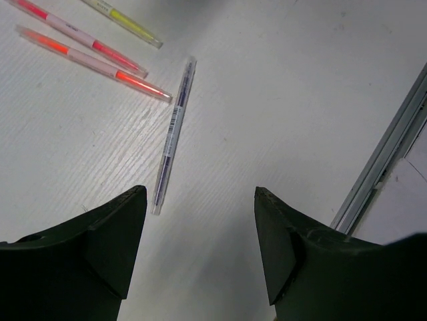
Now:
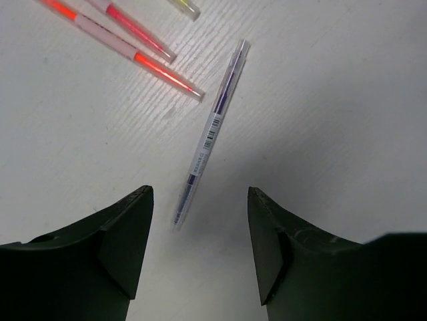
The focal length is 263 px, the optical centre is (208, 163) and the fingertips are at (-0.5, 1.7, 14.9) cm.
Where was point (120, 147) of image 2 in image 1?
[106, 147]
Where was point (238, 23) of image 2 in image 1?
[189, 48]
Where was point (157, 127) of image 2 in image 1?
[137, 127]
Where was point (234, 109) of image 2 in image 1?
[193, 104]
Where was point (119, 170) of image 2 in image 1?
[106, 167]
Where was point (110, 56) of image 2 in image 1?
[95, 77]
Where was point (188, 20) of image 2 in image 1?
[154, 48]
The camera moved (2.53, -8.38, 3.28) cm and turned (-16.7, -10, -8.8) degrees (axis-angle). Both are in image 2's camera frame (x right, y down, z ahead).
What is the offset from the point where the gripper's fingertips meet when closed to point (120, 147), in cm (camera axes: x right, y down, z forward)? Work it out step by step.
Same point in image 1: (106, 147)
Lens distortion: small
Without the rotation = (106, 147) rotated by (16.7, 10, 8.8) degrees = (161, 57)
Shift in y = 57 - 147 = -90 px
Pixels from centre = 57 - 163 = -106 px
Depth = (focal length · move down - pixels from centre · move ahead) / shift = (263 · (-8.38) - (-106) · 3.28) / (-90) = (-2203.94 - (-347.68)) / (-90) = -1856.26 / (-90) = 20.6 cm
Right of the camera = (x - centre x) · depth / focal length = (120 - 208) · 20.6 / 263 = -6.9 cm
Down from the camera = (y - centre y) · depth / focal length = (147 - 163) · 20.6 / 263 = -1.3 cm
Offset = (right, down, depth) - fingertips = (-6.9, -1.3, 20.6) - (-0.5, 1.7, 14.9) = (-6.4, -3.0, 5.7) cm
Would closing now pinch that exact spot? no
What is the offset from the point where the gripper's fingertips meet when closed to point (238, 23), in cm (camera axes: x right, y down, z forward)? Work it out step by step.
Same point in image 1: (189, 48)
Lens distortion: small
Without the rotation = (189, 48) rotated by (16.7, 10, 8.8) degrees = (265, -60)
Shift in y = -60 - 23 = -83 px
Pixels from centre = -60 - 163 = -223 px
Depth = (focal length · move down - pixels from centre · move ahead) / shift = (263 · (-8.38) - (-223) · 3.28) / (-83) = (-2203.94 - (-731.44)) / (-83) = -1472.5 / (-83) = 17.7 cm
Right of the camera = (x - centre x) · depth / focal length = (238 - 208) · 17.7 / 263 = 2.0 cm
Down from the camera = (y - centre y) · depth / focal length = (23 - 163) · 17.7 / 263 = -9.4 cm
Offset = (right, down, depth) - fingertips = (2.0, -9.4, 17.7) - (-0.5, 1.7, 14.9) = (2.5, -11.1, 2.8) cm
Would closing now pinch that exact spot? no
